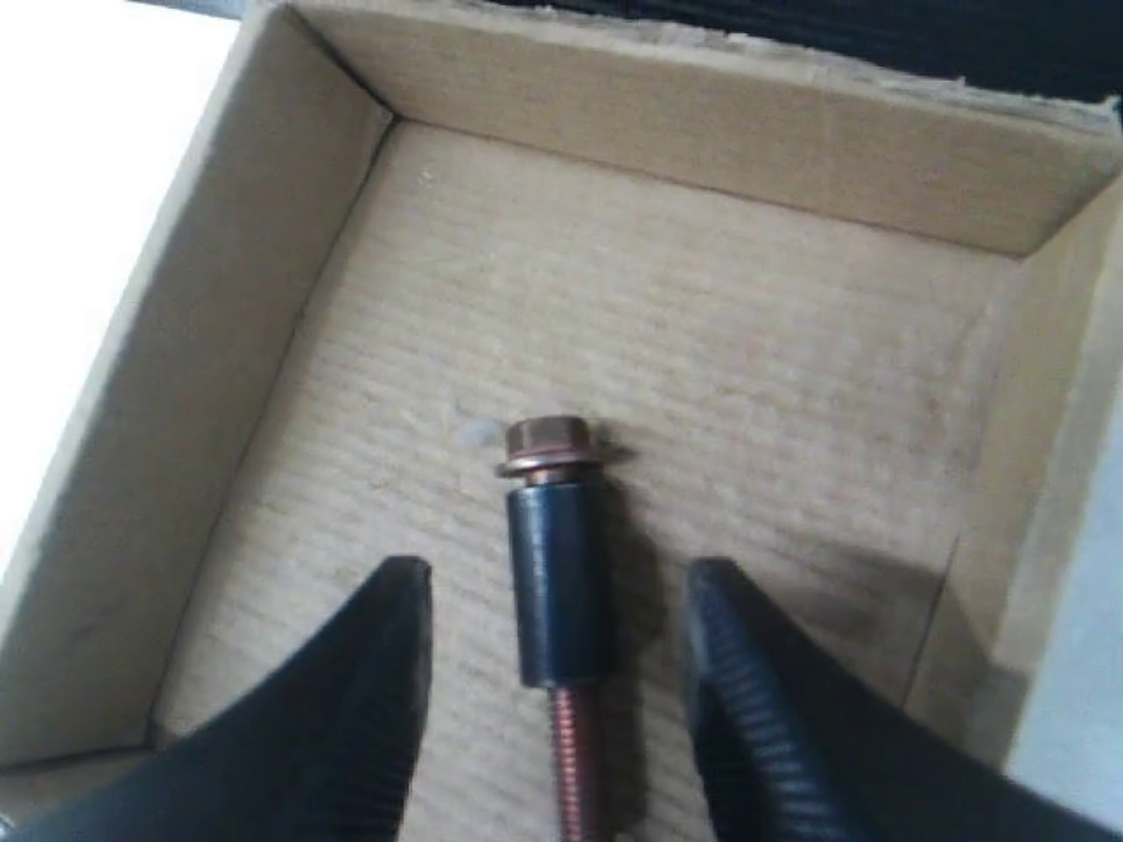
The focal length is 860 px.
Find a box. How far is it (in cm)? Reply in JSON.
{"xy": [211, 351], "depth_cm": 18.0}
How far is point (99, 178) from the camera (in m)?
0.23
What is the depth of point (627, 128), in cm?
16.3
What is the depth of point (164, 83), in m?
0.23
